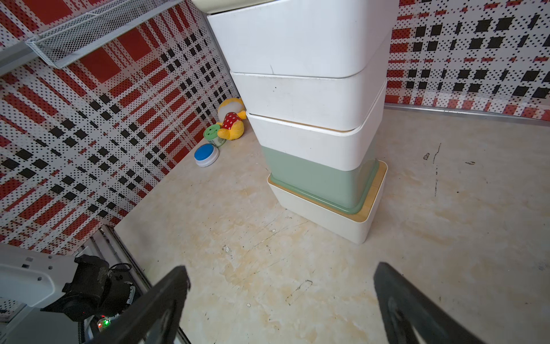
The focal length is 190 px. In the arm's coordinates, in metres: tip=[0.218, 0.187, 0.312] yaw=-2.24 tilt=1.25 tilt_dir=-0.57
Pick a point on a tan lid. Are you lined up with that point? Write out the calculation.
Tan lid: at (360, 217)
Going straight down, the gripper lands at: (332, 341)
Error right in the image ≈ 0.079 m
Error up in the image ≈ 0.138 m
Image right, in the arm's axes = (cos(yaw), sin(yaw)) = (cos(-2.24), sin(-2.24)) = (-0.620, -0.784)
Image up, in the arm's axes = (-sin(yaw), cos(yaw)) = (0.784, -0.620)
Move = error right · image right + error up · image up = 0.079 · (-0.620, -0.784) + 0.138 · (0.784, -0.620) = (0.059, -0.147) m
Goal = tip + move = (0.218, 0.187) + (0.059, -0.147) = (0.277, 0.040) m
Distance to move = √(0.059² + (-0.147)²) = 0.158 m
Lined up (within 0.02 m)? 0.158 ≥ 0.02, so no
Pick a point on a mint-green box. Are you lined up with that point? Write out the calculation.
Mint-green box: at (321, 175)
Going straight down, the gripper lands at: (332, 341)
Error right in the image ≈ 0.031 m (as if seen from straight overhead; perspective puts the point's pixel left of the landing spot)
Error up in the image ≈ 0.170 m
Image right, in the arm's axes = (cos(yaw), sin(yaw)) = (cos(-2.24), sin(-2.24)) = (-0.620, -0.784)
Image up, in the arm's axes = (-sin(yaw), cos(yaw)) = (0.784, -0.620)
Move = error right · image right + error up · image up = 0.031 · (-0.620, -0.784) + 0.170 · (0.784, -0.620) = (0.114, -0.130) m
Goal = tip + move = (0.218, 0.187) + (0.114, -0.130) = (0.332, 0.057) m
Distance to move = √(0.114² + (-0.130)²) = 0.173 m
Lined up (within 0.02 m)? 0.173 ≥ 0.02, so no
